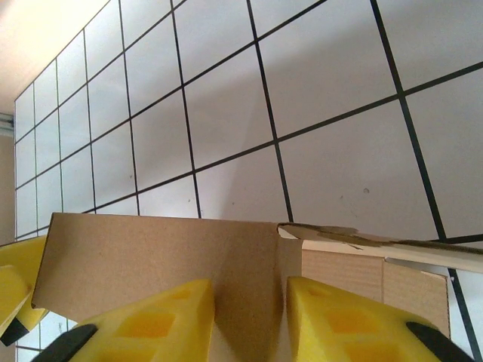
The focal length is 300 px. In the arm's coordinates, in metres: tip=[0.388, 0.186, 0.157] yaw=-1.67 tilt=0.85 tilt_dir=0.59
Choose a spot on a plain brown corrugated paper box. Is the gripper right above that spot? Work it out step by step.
Plain brown corrugated paper box: at (106, 262)
Where the gripper would land: (247, 294)
Offset right in the image ≈ -0.070 m
Offset up in the image ≈ 0.007 m
Image right, in the arm's axes = (cos(yaw), sin(yaw)) = (cos(-1.67), sin(-1.67)) = (-0.099, -0.995)
Image up, in the arm's axes = (-sin(yaw), cos(yaw)) = (0.995, -0.099)
Move = offset right · image right + offset up · image up = -0.070 · (-0.099, -0.995) + 0.007 · (0.995, -0.099) = (0.014, 0.069) m
Goal = tip + move = (0.388, 0.186) + (0.014, 0.069) = (0.402, 0.255) m
Distance to move = √(0.014² + 0.069²) = 0.070 m
Lined up (within 0.02 m)? 0.070 ≥ 0.02, so no
